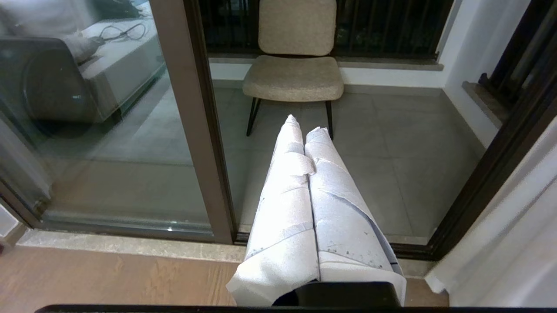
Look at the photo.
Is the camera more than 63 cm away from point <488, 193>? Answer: Yes
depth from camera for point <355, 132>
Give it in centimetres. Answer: Point <355, 132> sits about 198.7 cm away.
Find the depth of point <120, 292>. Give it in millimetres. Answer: Estimated at 1177 mm.
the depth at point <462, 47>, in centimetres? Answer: Roughly 209.9 cm from the viewpoint.
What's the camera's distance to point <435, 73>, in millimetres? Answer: 2286 mm, roughly.
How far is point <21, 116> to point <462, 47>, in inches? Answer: ~103.7 in
